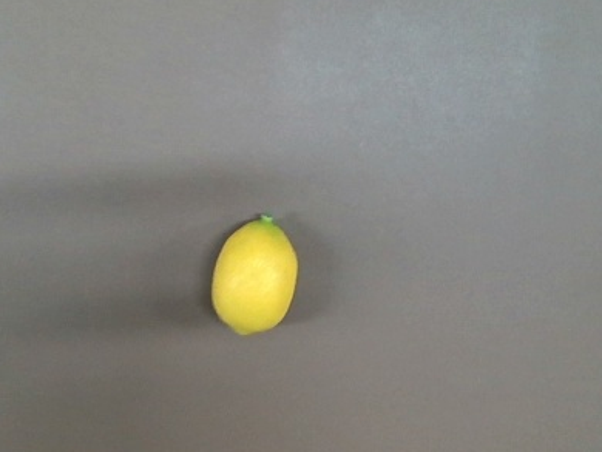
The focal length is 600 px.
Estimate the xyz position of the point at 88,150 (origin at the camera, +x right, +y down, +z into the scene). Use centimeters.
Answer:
(-16.9, -6.0, 47.0)

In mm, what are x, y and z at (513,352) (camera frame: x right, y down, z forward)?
(176, 106, 500)

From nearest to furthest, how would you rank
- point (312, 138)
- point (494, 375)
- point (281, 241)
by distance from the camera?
point (281, 241), point (312, 138), point (494, 375)

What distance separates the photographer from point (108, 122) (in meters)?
0.467

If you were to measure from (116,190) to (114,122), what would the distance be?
5.3cm

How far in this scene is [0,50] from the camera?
45.7 cm

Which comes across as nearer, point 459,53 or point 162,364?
point 459,53

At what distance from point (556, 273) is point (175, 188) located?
1.027ft

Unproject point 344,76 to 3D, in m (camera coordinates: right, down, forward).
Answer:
(0.032, -0.112, 0.463)

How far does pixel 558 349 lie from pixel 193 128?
0.347 meters

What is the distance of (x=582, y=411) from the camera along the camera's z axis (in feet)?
1.670

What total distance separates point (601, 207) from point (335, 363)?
243 mm

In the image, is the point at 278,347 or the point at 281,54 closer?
the point at 281,54

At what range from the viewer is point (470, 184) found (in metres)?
0.477

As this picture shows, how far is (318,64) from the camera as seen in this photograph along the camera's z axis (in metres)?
0.462

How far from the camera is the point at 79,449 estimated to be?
51.3cm

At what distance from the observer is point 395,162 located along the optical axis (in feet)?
1.556

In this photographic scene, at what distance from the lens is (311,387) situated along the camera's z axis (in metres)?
0.504

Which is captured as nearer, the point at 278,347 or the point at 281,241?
the point at 281,241

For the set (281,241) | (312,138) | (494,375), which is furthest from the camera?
(494,375)

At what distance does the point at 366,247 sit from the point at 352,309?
5.3 cm

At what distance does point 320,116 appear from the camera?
1.535 ft

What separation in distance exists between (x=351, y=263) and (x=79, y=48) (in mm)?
270
